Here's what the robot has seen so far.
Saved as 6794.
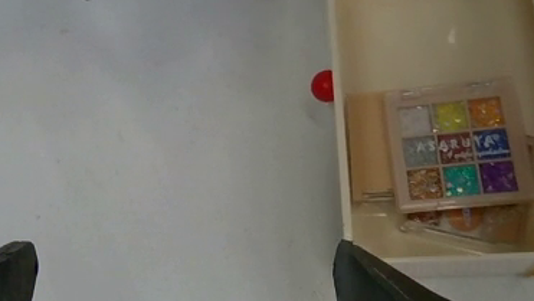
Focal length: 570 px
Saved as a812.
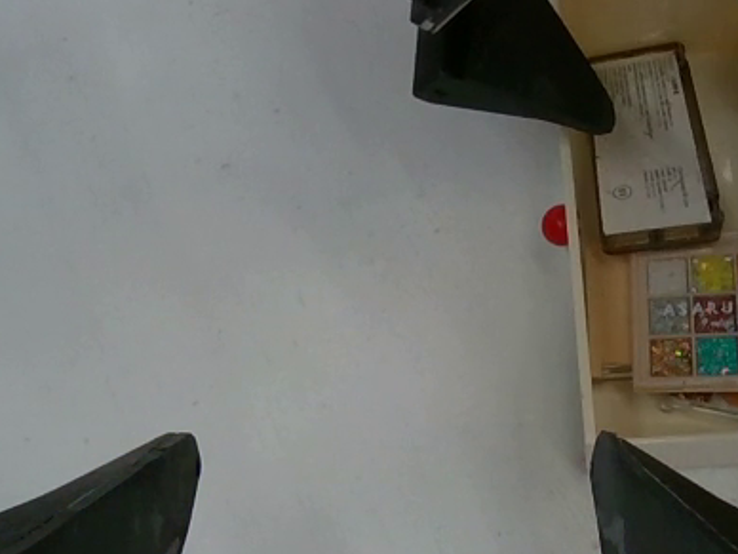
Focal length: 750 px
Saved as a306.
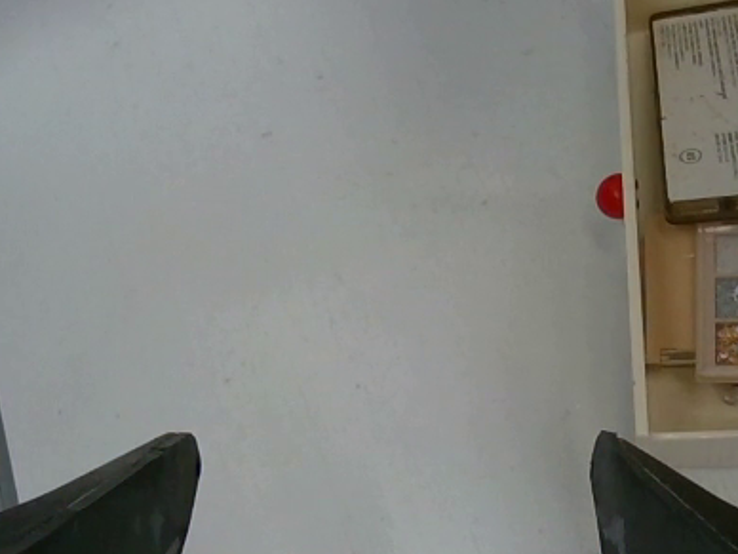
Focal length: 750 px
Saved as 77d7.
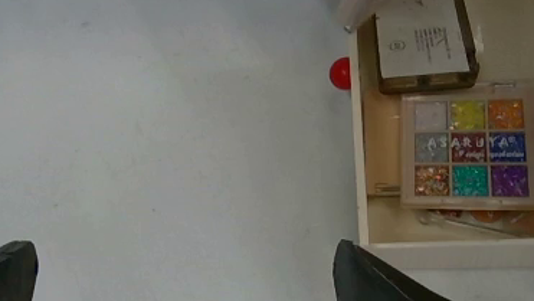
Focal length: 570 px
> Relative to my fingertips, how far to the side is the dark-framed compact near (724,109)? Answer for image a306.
0.132m to the right
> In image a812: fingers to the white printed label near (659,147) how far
About 0.259m
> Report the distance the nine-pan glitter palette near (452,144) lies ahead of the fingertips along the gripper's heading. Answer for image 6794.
About 0.138m
